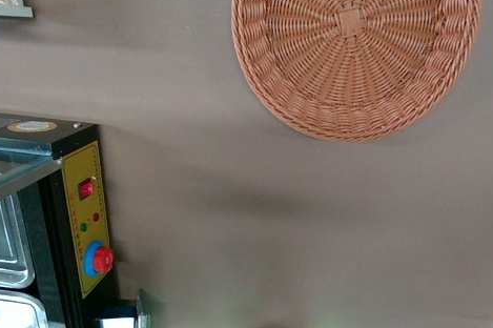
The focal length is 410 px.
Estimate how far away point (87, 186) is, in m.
0.617
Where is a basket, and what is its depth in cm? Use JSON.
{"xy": [353, 45], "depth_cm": 53.4}
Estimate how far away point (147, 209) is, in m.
0.685
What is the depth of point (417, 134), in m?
0.586
